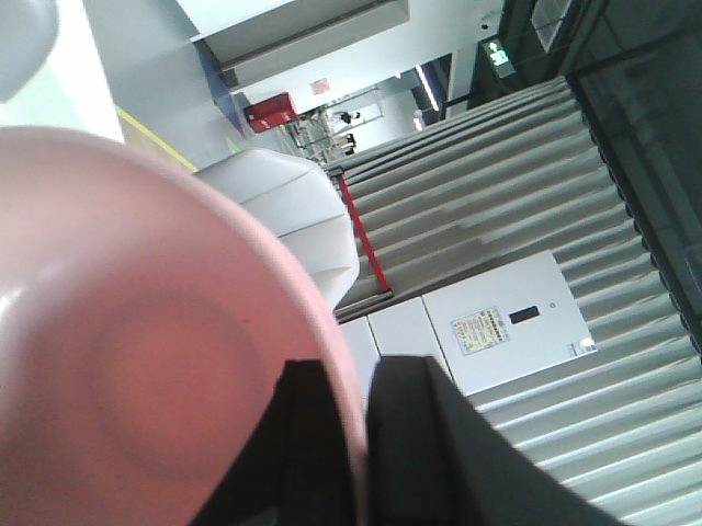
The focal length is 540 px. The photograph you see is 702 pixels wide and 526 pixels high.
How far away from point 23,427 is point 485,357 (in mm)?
2860

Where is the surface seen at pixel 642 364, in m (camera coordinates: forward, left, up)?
(3.309, -1.786, -0.692)

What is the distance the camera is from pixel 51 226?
13.7 centimetres

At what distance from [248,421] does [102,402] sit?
0.144ft

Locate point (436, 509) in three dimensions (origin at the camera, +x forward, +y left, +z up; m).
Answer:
(0.074, -0.012, -0.035)

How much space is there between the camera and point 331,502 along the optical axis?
0.07 meters

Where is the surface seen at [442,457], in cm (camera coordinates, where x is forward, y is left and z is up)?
(8.4, -1.5, -3.2)

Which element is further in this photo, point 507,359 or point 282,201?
point 507,359

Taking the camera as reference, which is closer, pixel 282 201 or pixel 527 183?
pixel 282 201

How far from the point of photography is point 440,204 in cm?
381.8

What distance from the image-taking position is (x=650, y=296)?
338.6 cm

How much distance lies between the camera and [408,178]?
3927mm

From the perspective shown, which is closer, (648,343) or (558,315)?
(558,315)

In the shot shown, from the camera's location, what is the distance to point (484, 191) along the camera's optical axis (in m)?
3.77

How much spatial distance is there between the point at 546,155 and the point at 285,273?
12.934 feet

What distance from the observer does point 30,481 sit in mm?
145

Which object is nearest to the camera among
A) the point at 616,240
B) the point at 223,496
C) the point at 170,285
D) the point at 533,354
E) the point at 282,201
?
the point at 223,496

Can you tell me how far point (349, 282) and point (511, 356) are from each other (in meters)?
1.65

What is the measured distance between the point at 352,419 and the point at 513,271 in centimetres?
297.9

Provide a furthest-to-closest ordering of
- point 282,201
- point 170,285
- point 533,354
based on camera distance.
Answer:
point 533,354 → point 282,201 → point 170,285

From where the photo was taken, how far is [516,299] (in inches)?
113.62

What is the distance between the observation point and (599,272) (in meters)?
3.49

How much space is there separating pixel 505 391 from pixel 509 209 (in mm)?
1208
